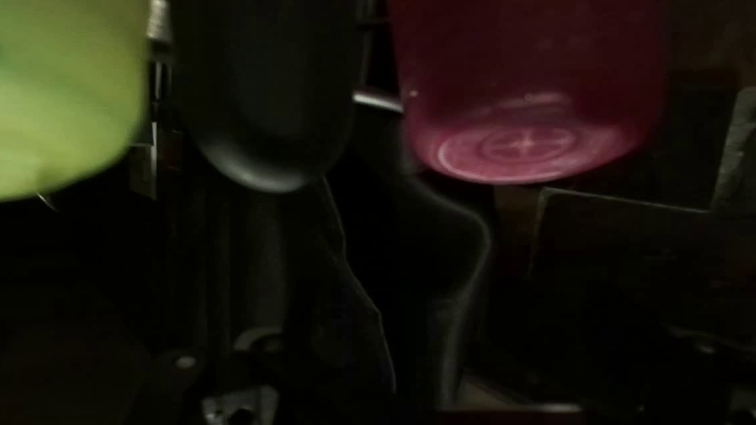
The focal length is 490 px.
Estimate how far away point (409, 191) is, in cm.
21.4
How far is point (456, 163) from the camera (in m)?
0.126
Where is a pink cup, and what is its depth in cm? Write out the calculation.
Pixel: (528, 94)
Edge pixels: (400, 92), (665, 92)
Size in pixels = 665 - 400 = 265 px
Real size ≈ 5.7 cm
Depth = focal length · real size / size in pixels = 490 · 5.7 / 265 = 10.5 cm
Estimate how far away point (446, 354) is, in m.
0.251
